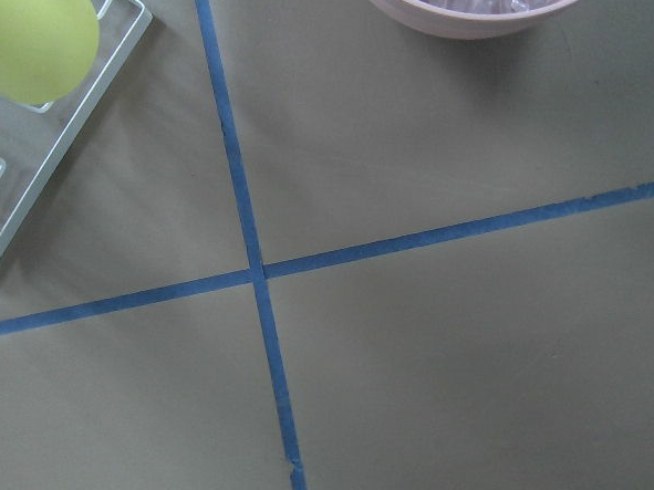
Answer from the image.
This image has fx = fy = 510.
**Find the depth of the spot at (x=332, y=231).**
35.8 centimeters from the camera.

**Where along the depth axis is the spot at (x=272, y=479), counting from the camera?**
The spot at (x=272, y=479) sits about 35.6 centimeters away.

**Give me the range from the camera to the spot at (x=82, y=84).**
Roughly 36.2 centimeters from the viewpoint.

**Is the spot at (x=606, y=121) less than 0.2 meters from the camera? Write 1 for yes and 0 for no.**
0

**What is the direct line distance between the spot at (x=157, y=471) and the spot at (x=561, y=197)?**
33.9 centimeters

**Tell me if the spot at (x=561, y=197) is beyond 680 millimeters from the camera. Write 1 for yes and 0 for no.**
0

